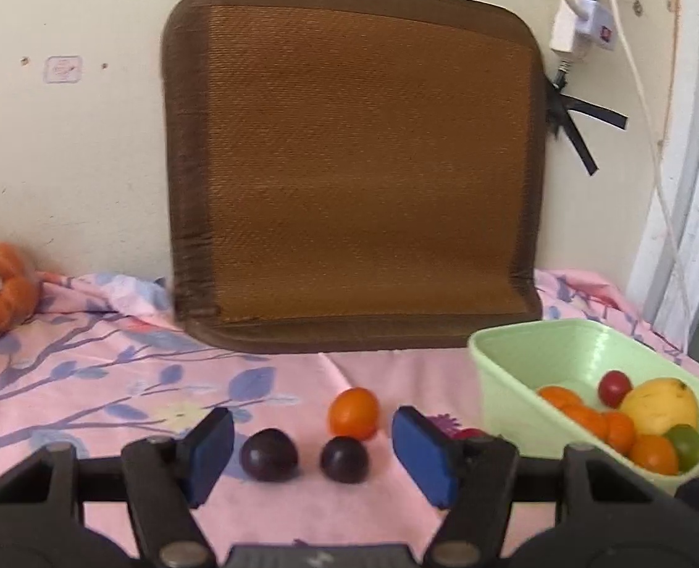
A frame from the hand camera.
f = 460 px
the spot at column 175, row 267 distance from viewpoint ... 39.7 cm.
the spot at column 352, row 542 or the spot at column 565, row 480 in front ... The spot at column 565, row 480.
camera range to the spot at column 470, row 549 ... 6.0 cm.
